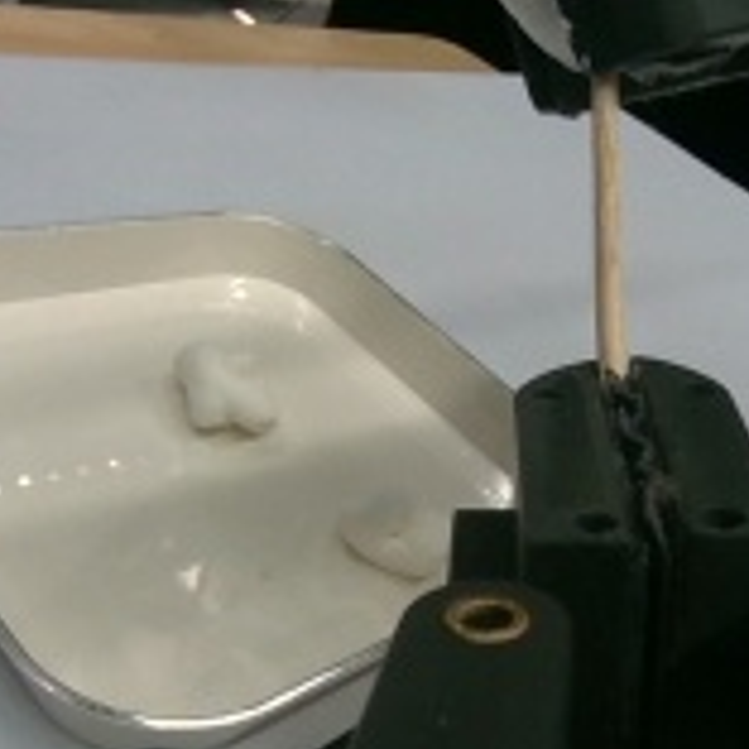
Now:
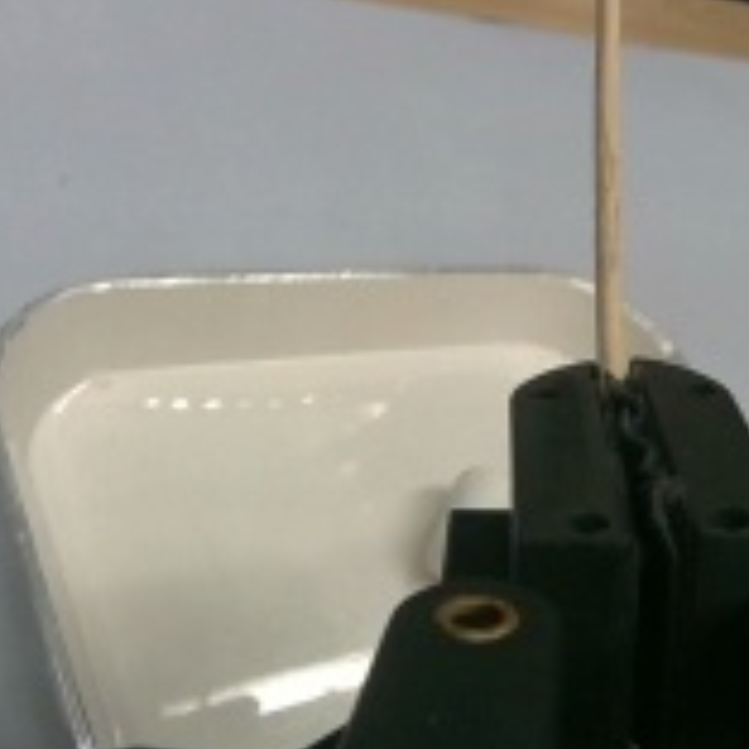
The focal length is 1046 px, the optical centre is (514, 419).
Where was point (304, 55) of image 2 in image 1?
[6, 100]
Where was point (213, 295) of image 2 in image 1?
out of view
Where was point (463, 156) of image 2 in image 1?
[160, 158]
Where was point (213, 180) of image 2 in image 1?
out of view
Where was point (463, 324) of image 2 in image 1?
[176, 262]
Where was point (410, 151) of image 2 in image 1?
[113, 158]
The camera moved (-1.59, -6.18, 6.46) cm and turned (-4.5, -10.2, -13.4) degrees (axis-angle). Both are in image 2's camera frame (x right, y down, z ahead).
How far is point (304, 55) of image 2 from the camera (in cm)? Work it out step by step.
Match in image 1: (6, 100)
Lens distortion: small
With the camera's turn undone = (6, 100) rotated by (4.5, 10.2, 13.4) degrees = (299, -55)
Shift in y = -55 - 55 = -110 px
Pixels from centre = -55 - 419 = -474 px
Depth = (focal length * move down - pixels from centre * move ahead) / shift = (1046 * (-6.18) - (-474) * 6.46) / (-110) = (-6464.28 - (-3062.04)) / (-110) = -3402.24 / (-110) = 30.9 cm
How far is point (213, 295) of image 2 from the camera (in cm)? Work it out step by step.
Match in image 1: out of view, so can't triangulate
Depth: about 19.9 cm
